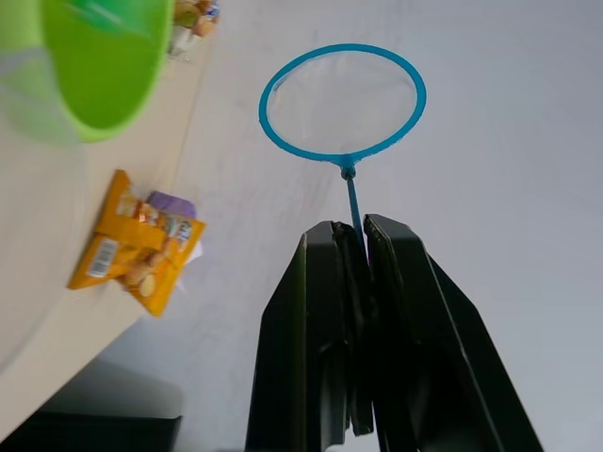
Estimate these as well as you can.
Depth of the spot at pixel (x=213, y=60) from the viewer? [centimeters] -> Looking through the camera, the spot at pixel (x=213, y=60) is about 60.4 centimetres away.
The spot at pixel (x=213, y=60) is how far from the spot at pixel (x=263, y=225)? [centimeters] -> The spot at pixel (x=263, y=225) and the spot at pixel (x=213, y=60) are 28.5 centimetres apart.
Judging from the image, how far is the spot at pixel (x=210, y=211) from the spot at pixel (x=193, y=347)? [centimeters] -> Between the spot at pixel (x=210, y=211) and the spot at pixel (x=193, y=347), the distance is 25.5 centimetres.
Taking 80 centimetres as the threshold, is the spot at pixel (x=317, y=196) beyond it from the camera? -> no
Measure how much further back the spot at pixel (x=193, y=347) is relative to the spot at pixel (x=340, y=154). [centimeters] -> Measured from the camera, the spot at pixel (x=193, y=347) sits behind the spot at pixel (x=340, y=154) by 51.6 centimetres.
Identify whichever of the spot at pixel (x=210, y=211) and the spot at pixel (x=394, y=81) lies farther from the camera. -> Depth comparison of the spot at pixel (x=210, y=211) and the spot at pixel (x=394, y=81): the farther is the spot at pixel (x=210, y=211).
